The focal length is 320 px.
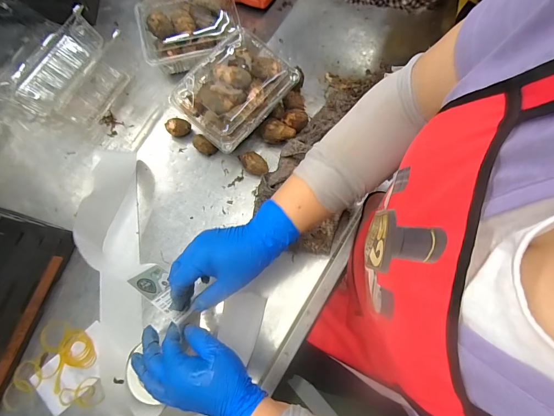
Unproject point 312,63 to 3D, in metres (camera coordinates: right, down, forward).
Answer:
(0.067, -0.276, 0.611)

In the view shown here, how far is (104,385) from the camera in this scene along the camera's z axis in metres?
0.468

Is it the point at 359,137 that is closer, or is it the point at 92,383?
the point at 359,137

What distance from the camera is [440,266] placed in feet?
0.699

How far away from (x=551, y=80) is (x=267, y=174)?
396 millimetres

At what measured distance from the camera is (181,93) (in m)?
0.488

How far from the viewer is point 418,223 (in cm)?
24.0

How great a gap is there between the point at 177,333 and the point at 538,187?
35.9cm

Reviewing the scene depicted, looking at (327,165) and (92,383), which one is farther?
(92,383)

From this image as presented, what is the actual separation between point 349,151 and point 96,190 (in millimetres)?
356

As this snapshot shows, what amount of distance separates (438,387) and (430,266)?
2.95 inches

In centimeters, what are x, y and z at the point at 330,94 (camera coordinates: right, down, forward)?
(9.9, -20.8, 59.0)

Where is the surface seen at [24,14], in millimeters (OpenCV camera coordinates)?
(-471, -361, 598)

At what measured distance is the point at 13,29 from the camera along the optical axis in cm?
59.7

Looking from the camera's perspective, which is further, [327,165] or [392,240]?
[327,165]

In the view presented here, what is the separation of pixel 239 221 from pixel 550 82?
0.429 m

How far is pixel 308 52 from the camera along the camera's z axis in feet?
2.044

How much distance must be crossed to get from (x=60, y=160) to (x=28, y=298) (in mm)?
236

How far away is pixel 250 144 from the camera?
574mm

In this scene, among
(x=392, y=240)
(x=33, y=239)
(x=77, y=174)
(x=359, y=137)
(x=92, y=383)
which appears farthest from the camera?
(x=77, y=174)

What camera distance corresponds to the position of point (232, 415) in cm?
32.4

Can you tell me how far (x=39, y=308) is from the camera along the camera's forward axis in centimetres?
48.1

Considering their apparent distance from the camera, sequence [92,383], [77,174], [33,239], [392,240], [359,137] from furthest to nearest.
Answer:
[77,174] → [92,383] → [33,239] → [359,137] → [392,240]
